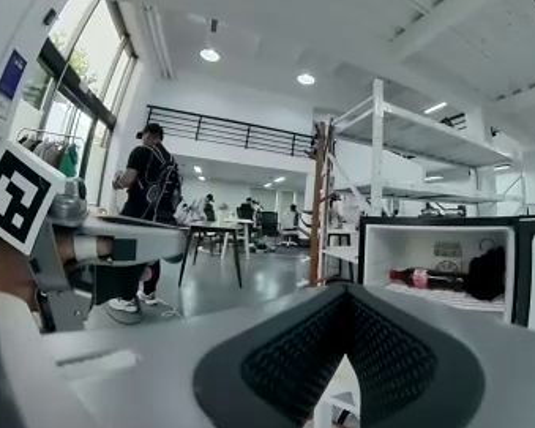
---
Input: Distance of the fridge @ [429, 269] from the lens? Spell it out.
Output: sixty-four centimetres
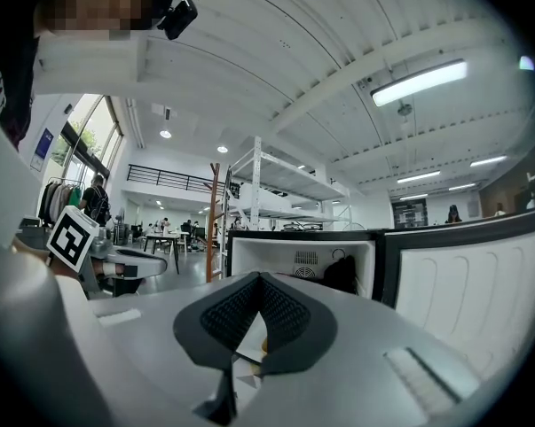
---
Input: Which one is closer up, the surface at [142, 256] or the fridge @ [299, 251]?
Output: the surface at [142, 256]
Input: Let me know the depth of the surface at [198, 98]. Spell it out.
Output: one hundred twenty-two centimetres
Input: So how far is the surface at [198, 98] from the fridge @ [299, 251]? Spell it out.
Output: two hundred centimetres
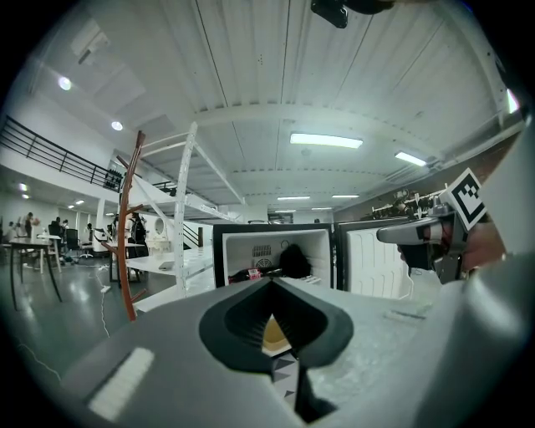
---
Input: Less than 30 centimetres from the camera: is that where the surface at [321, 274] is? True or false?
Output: false
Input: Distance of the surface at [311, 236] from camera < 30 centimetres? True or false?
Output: false
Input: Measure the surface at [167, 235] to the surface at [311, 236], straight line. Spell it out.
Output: four hundred forty-nine centimetres
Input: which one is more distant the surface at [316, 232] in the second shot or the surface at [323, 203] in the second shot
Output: the surface at [323, 203] in the second shot
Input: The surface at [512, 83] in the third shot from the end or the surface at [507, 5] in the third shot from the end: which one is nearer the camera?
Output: the surface at [507, 5] in the third shot from the end
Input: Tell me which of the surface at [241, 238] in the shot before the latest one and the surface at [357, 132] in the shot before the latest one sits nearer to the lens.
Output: the surface at [241, 238] in the shot before the latest one
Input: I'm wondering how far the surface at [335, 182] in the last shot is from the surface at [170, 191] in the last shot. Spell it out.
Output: seven hundred forty-eight centimetres
